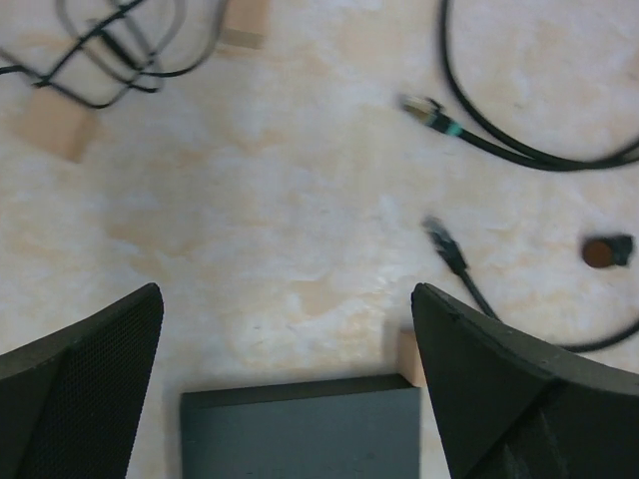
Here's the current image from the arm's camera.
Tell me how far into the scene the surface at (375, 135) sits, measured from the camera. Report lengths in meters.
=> I'd say 0.299 m.
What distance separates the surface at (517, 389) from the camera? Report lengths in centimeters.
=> About 8.5 cm.
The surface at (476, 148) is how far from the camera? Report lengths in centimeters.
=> 31.8 cm, roughly.
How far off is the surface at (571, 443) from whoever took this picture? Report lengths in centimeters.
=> Approximately 6.9 cm.
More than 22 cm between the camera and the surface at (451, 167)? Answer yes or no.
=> yes
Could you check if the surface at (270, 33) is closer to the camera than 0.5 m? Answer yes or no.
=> yes
